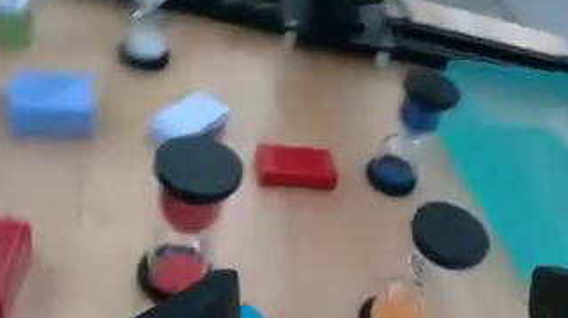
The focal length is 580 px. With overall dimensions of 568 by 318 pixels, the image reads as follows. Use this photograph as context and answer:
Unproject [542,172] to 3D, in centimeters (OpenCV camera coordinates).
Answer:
(26.3, 1.3, 56.4)

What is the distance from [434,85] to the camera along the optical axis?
441mm

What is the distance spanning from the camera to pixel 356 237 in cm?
43.5

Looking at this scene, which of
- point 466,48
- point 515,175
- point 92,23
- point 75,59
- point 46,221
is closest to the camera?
point 46,221

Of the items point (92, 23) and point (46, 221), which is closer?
point (46, 221)

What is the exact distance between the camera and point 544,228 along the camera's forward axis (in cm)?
41.7

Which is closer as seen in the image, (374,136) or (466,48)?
(374,136)

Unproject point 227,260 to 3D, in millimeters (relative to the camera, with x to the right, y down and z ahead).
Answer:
(-38, 69, 391)

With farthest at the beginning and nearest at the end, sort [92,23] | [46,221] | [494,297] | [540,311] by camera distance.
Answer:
[92,23], [494,297], [46,221], [540,311]

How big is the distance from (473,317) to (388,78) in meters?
0.31

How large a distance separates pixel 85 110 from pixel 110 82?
8.2 cm

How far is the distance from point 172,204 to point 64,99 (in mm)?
174

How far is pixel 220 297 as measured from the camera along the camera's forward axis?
94mm

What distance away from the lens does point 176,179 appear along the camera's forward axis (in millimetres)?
298

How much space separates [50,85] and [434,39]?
45.6cm

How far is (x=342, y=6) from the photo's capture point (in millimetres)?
627

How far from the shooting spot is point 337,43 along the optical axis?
2.101 feet

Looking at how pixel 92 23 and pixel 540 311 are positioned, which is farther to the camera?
pixel 92 23

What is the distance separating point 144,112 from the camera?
49.0 centimetres

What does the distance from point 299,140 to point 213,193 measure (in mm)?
222

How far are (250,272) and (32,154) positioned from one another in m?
0.18

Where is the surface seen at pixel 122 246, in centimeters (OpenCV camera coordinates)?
(-10.4, 5.7, 38.2)

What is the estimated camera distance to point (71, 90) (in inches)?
17.54
